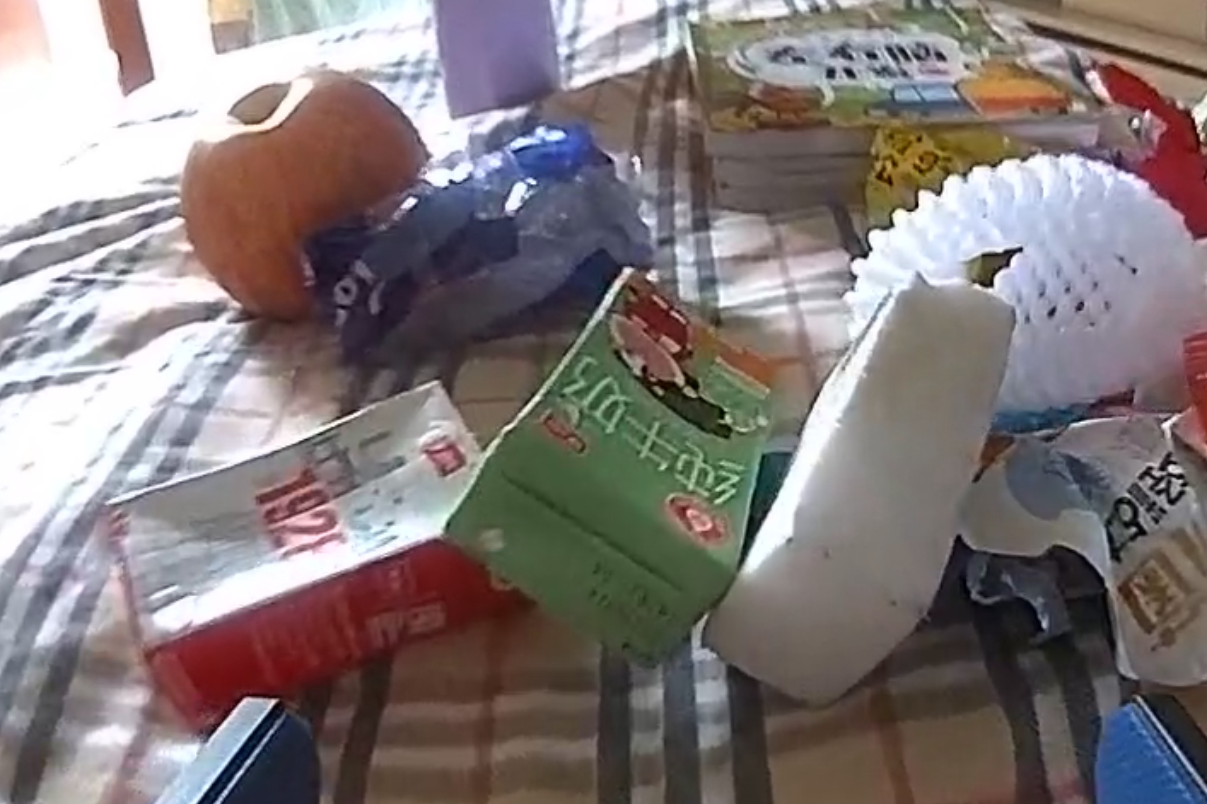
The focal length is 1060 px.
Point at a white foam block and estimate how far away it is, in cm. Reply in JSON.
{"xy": [871, 490], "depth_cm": 17.5}
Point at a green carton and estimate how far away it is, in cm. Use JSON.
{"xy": [623, 473], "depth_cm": 19.0}
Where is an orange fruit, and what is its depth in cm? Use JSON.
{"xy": [291, 200], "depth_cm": 31.6}
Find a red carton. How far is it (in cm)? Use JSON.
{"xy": [291, 559], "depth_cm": 20.1}
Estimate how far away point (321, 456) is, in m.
0.223
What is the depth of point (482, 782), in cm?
18.7
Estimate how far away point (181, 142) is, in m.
0.520
